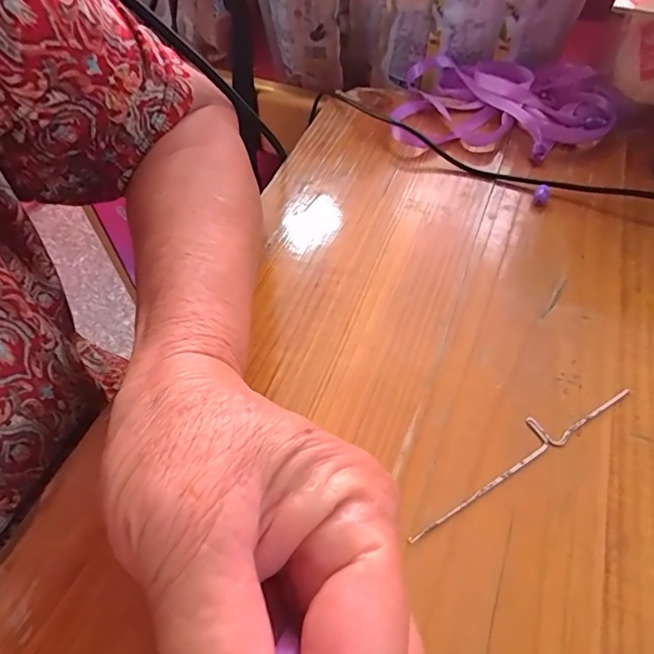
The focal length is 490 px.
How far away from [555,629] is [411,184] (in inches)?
9.94

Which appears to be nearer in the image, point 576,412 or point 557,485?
point 557,485

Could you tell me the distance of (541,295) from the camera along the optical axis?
0.862ft

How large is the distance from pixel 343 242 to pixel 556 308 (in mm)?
124

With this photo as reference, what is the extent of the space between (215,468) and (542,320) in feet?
0.661

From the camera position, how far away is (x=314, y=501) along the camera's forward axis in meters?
0.111

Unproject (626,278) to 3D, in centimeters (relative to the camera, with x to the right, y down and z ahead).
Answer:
(16.5, -2.7, 26.9)

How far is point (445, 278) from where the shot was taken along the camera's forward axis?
0.269m

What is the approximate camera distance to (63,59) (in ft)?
0.656

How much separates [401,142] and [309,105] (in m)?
0.140

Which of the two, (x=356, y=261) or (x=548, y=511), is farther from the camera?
(x=356, y=261)

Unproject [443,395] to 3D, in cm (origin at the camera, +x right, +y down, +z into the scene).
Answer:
(5.4, 3.2, 22.7)

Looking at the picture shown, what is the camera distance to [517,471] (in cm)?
20.5

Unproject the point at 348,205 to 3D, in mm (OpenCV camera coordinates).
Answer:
(14, -79, 316)

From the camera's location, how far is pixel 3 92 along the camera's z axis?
19.1 cm

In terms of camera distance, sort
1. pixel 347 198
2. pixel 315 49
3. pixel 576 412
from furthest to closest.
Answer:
pixel 315 49
pixel 347 198
pixel 576 412

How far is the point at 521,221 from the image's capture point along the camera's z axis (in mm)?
296

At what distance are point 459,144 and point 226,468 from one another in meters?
0.310

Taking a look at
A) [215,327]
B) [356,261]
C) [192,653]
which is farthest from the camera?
[356,261]

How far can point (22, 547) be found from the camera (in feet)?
0.651

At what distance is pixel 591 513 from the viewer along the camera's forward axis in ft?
0.635

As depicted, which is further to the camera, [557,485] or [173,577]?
[557,485]

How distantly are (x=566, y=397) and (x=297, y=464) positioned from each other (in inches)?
6.37
